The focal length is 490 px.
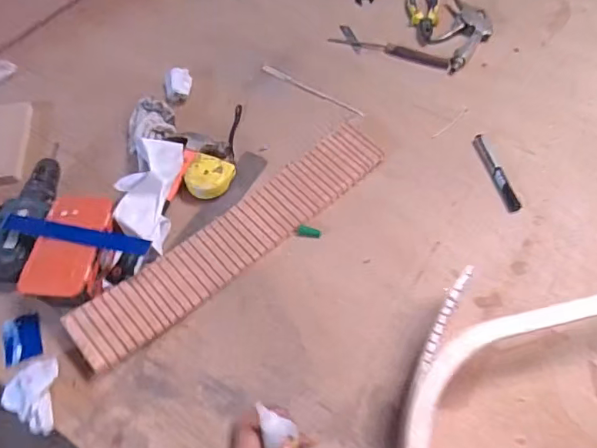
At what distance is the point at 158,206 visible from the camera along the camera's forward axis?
2.373 ft

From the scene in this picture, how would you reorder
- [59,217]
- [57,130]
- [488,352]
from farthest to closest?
[57,130], [59,217], [488,352]

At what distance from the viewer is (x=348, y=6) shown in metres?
0.961

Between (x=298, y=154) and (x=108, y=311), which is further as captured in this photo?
(x=298, y=154)

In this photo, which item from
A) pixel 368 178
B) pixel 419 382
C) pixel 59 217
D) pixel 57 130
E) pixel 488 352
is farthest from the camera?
pixel 57 130

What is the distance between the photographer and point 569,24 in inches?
34.79

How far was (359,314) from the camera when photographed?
651 mm

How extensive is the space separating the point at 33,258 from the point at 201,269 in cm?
20.6

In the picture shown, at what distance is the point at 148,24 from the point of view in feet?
3.144

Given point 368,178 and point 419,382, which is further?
point 368,178

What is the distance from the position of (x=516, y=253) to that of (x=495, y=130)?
21.5 cm

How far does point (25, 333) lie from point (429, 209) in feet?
1.904

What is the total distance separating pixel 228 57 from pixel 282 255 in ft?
1.440

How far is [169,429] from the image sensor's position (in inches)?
23.70

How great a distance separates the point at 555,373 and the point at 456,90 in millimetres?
480

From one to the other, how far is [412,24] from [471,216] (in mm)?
414

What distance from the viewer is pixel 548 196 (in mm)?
713

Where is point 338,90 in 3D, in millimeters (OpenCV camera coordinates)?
(69, -227, 839)

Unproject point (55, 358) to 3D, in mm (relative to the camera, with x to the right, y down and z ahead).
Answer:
(-296, 165, 628)

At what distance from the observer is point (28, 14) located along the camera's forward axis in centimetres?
93.6

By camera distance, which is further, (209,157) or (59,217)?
(209,157)

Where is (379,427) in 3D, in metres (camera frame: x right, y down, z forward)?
(0.097, 0.243, 0.584)

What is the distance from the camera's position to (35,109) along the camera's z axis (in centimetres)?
86.8
